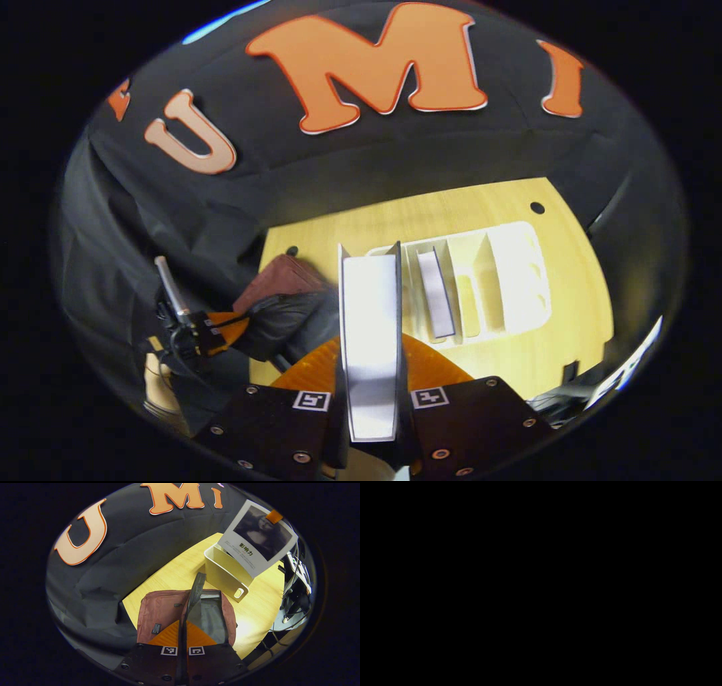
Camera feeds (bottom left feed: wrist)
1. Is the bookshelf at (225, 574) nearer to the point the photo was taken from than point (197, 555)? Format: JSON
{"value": true}
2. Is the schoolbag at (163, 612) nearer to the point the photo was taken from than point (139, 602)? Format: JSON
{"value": true}
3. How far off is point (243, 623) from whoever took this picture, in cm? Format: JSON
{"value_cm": 30.8}
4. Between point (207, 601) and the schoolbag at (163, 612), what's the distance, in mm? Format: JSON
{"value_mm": 188}
